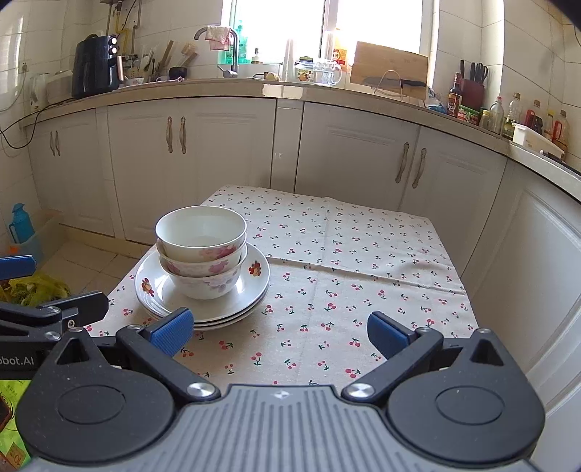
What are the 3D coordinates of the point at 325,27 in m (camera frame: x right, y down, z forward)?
(0.223, -1.119, 1.018)

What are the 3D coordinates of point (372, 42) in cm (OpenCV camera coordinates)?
(45.9, -103.3, 100.7)

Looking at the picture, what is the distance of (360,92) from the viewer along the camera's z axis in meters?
0.664

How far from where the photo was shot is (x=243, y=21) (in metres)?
1.052

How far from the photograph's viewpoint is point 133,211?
112.4 centimetres

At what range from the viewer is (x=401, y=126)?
0.730m

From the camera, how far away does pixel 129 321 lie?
309 millimetres

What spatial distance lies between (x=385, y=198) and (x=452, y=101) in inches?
26.07

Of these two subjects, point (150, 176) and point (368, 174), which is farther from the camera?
point (150, 176)

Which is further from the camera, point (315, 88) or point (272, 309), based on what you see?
point (315, 88)

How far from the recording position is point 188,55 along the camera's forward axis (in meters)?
1.099

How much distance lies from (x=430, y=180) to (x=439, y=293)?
555 millimetres

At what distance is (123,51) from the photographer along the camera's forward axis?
3.560ft

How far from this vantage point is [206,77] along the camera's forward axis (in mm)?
1165

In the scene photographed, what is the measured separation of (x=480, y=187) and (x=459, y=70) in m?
0.684

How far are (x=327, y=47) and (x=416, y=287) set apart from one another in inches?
44.82

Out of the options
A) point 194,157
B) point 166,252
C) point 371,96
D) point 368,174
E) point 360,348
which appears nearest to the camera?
point 166,252

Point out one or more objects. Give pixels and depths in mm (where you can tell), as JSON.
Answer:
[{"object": "bowls", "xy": [202, 251], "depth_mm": 269}, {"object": "blue flask", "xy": [20, 223]}]
